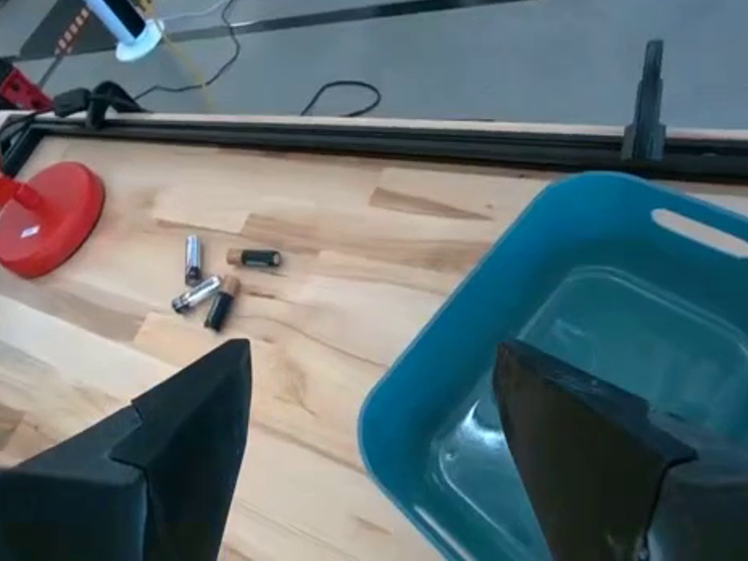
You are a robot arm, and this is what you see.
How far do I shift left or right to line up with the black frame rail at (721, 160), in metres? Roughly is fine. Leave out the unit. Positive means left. -0.24
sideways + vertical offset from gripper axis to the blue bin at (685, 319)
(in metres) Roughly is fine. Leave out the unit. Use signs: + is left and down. (-0.20, 0.07)
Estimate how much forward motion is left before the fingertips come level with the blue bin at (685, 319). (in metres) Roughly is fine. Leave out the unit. 0.18
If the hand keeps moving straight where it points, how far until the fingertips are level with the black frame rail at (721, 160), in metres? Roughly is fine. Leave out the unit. 0.23
